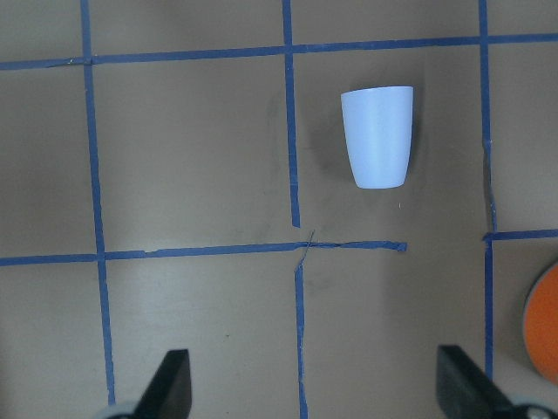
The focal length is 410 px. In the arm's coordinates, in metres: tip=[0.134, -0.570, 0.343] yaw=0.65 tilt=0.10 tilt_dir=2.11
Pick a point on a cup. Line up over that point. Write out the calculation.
Cup: pixel (378, 113)
Going straight down, the gripper lands at: (290, 256)
Offset right in the image: about 0.096 m
Offset up in the image: about 0.157 m
Image right, in the arm's axes = (cos(yaw), sin(yaw)) = (cos(0.65), sin(0.65)) = (0.796, 0.605)
Image up, in the arm's axes = (-sin(yaw), cos(yaw)) = (-0.605, 0.796)
Move = offset right * image right + offset up * image up = 0.096 * (0.796, 0.605) + 0.157 * (-0.605, 0.796) = (-0.019, 0.183) m
Goal = tip + move = (0.134, -0.570) + (-0.019, 0.183) = (0.115, -0.387) m
Length of the move = sqrt((-0.019)^2 + 0.183^2) = 0.184 m
Lined up to begin with (within 0.02 m)? 0.184 >= 0.02, so no
